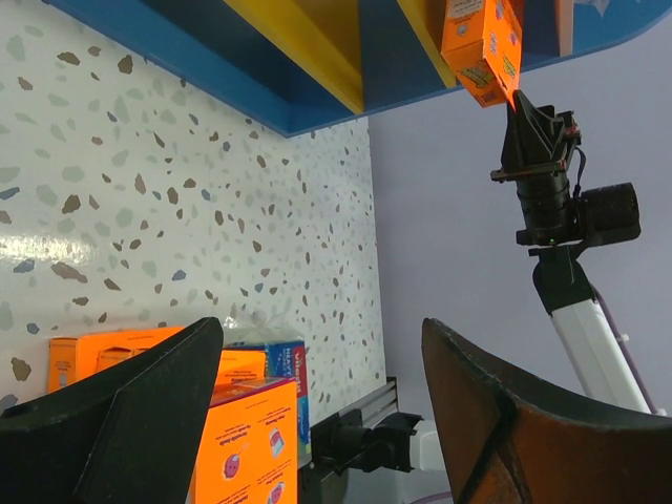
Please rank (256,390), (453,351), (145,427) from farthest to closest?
1. (256,390)
2. (453,351)
3. (145,427)

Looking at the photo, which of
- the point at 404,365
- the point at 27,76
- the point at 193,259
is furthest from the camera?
the point at 404,365

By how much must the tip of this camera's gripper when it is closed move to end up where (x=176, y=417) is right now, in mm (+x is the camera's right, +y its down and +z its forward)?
(-34, 17, -44)

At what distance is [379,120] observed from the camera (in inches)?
39.05

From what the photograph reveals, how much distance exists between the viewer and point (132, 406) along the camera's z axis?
0.270 feet

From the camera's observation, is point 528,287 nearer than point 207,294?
No

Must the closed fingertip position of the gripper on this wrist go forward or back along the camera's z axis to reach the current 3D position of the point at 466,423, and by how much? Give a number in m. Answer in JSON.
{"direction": "back", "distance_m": 0.052}

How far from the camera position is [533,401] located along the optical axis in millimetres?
73

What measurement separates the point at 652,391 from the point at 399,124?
73.5 cm

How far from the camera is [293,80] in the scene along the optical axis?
64.8 cm

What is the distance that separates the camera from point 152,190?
0.430 meters

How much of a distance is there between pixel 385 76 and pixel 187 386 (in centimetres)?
55.9

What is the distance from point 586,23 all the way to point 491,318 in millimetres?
560

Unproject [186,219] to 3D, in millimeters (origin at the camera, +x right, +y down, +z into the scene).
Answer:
(-178, -40, 466)

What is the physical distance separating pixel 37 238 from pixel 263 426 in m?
0.238

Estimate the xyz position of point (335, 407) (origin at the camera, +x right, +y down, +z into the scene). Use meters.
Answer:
(-0.013, 0.267, 0.715)

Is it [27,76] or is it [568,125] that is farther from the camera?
[568,125]

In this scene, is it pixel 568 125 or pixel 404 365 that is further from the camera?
pixel 404 365

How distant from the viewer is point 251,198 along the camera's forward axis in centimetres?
57.1

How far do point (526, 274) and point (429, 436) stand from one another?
40.4cm

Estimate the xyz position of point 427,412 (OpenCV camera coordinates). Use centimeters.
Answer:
(19.0, 35.0, 91.0)

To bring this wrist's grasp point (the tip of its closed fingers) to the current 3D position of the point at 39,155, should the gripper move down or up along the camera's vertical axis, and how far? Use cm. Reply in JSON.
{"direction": "up", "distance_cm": 10.7}

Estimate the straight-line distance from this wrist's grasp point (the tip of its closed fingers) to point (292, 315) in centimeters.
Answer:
49.1

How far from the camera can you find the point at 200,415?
0.399ft

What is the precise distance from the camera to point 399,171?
0.963 metres

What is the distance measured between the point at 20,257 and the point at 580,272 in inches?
22.39

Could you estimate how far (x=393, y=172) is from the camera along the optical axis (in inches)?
38.18
